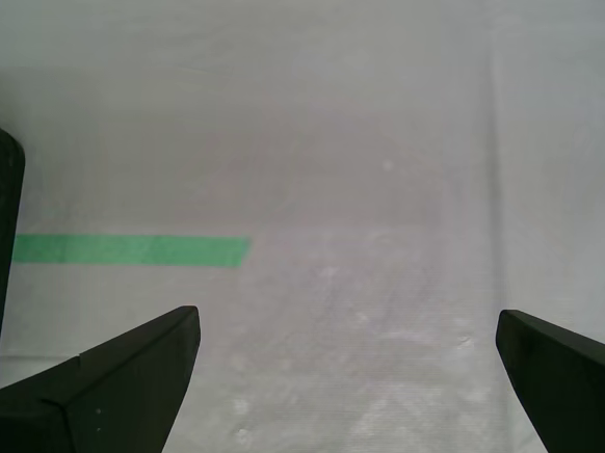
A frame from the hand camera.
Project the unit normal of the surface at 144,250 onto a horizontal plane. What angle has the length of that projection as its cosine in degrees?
89
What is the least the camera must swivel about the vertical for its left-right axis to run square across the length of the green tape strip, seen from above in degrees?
89
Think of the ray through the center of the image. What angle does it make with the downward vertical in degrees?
12
